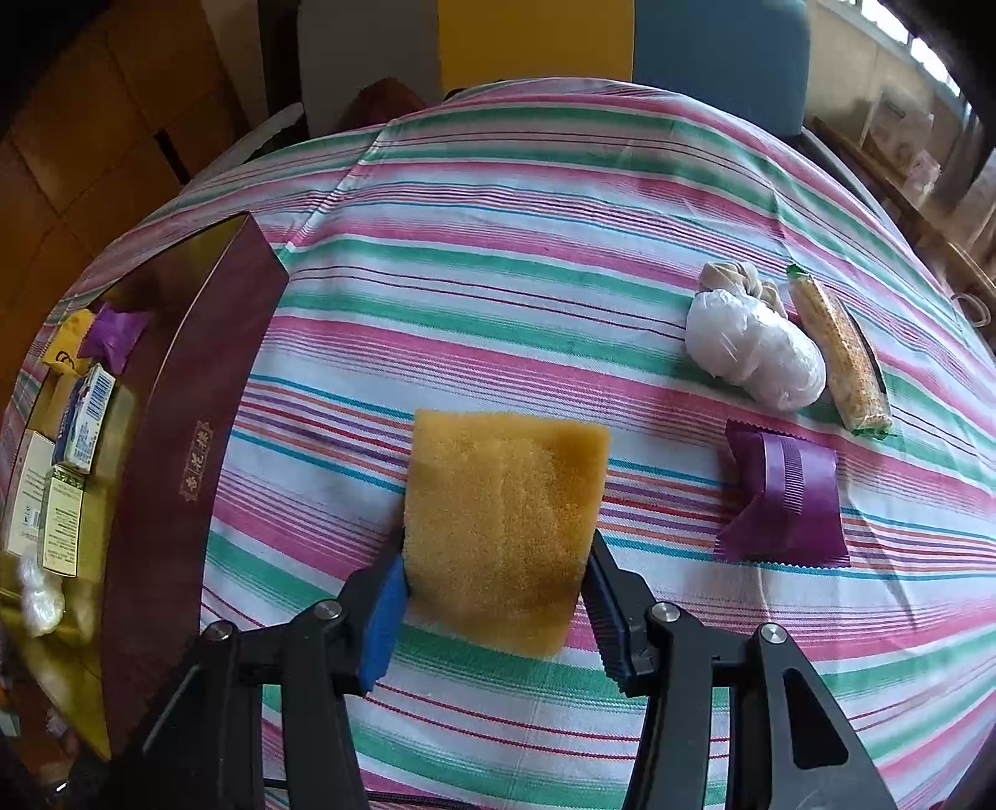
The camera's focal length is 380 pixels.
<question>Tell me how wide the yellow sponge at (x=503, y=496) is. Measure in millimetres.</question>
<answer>Something like 53 mm.</answer>
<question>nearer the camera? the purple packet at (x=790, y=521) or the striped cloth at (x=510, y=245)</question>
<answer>The purple packet is closer to the camera.</answer>
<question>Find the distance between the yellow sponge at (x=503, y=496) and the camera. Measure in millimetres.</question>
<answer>Close to 105 mm.</answer>
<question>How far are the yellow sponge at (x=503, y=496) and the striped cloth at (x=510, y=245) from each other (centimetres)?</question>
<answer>Roughly 15.4 cm in a straight line.</answer>
